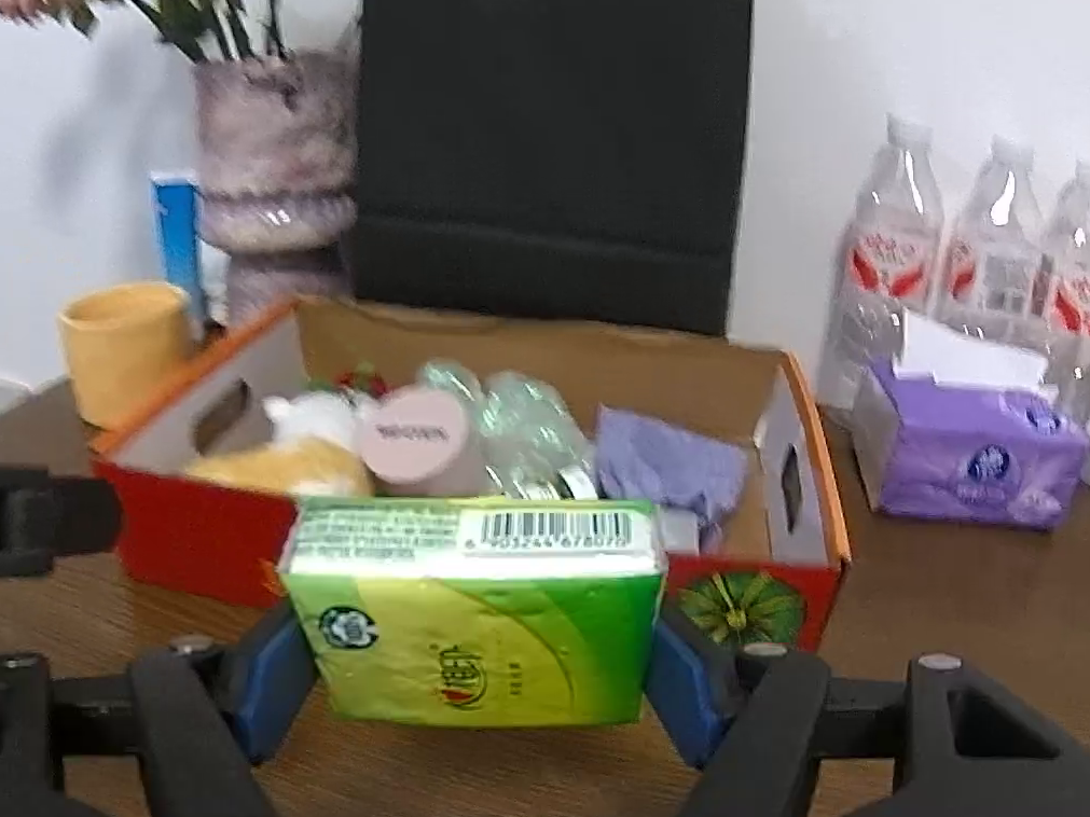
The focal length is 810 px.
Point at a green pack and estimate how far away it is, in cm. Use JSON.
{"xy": [480, 613], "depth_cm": 12.2}
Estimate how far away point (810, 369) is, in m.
0.582
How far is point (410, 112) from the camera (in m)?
0.488
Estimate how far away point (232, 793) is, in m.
0.063
